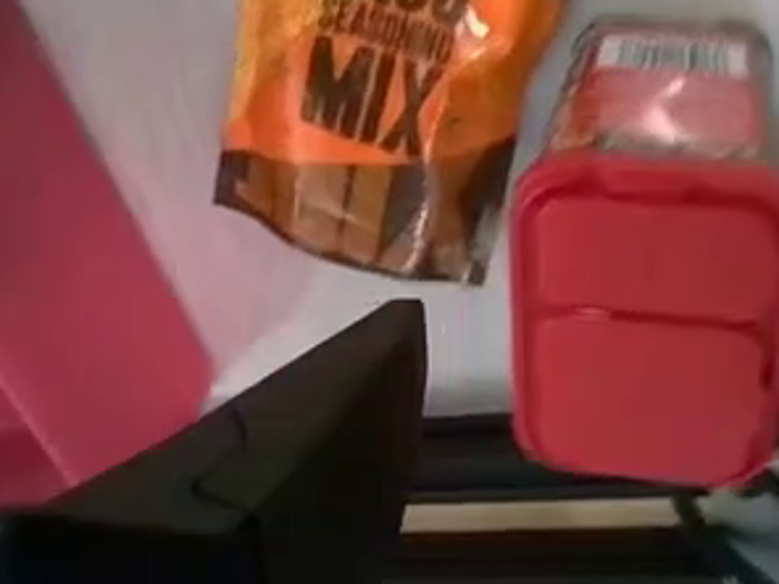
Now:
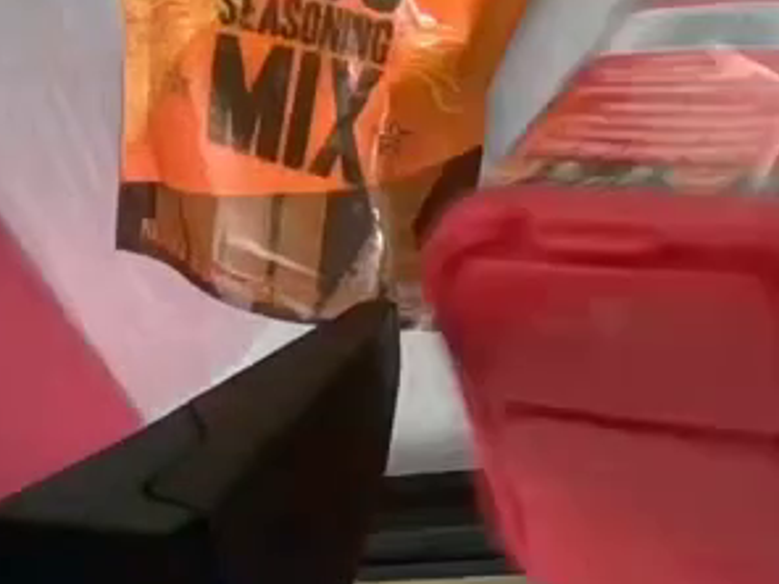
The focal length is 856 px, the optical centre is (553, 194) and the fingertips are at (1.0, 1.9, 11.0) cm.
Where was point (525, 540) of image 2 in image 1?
[535, 414]
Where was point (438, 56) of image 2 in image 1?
[487, 61]
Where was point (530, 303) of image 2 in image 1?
[592, 229]
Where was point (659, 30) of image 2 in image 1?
[633, 52]
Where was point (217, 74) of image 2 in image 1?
[312, 67]
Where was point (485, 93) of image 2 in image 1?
[522, 92]
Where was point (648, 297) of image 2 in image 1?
[676, 226]
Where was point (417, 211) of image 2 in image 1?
[462, 183]
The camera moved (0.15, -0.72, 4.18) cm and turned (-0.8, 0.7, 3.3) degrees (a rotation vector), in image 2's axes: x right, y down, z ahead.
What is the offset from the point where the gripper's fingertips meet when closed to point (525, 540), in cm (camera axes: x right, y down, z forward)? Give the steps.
In image 1: (535, 414)
Lens distortion: small
Without the rotation = (535, 414) rotated by (0.8, -0.7, -3.3) degrees = (537, 402)
Parallax in y = 402 - 540 = -138 px
Pixels from centre = 402 - 194 = 208 px
Depth = (focal length * move down - pixels from centre * move ahead) / parallax = (856 * (-0.72) - 208 * 4.18) / (-138) = (-616.32 - 869.44) / (-138) = -1485.76 / (-138) = 10.8 cm
Right of the camera = (x - centre x) * depth / focal length = (525 - 553) * 10.8 / 856 = -0.4 cm
Down from the camera = (y - centre y) * depth / focal length = (540 - 194) * 10.8 / 856 = 4.4 cm
From the fingertips = (right, down, depth) - fingertips = (-0.4, 4.4, 10.8) - (1.0, 1.9, 11.0) = (-1.4, 2.5, -0.2) cm
Would closing now pinch that exact spot? no
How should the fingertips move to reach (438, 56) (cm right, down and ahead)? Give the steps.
In image 1: (487, 61)
Lens distortion: small
Without the rotation = (487, 61) rotated by (0.8, -0.7, -3.3) degrees = (468, 53)
Parallax in x = 468 - 438 = 30 px
Pixels from centre = 468 - 553 = -85 px
Depth = (focal length * move right - pixels from centre * move ahead) / parallax = (856 * 0.15 - (-85) * 4.18) / 30 = (128.4 - (-355.3)) / 30 = 483.7 / 30 = 16.1 cm
Right of the camera = (x - centre x) * depth / focal length = (438 - 553) * 16.1 / 856 = -2.2 cm
Down from the camera = (y - centre y) * depth / focal length = (56 - 194) * 16.1 / 856 = -2.6 cm
From the fingertips = (right, down, depth) - fingertips = (-2.2, -2.6, 16.1) - (1.0, 1.9, 11.0) = (-3.2, -4.5, 5.1) cm
Would closing now pinch that exact spot? no
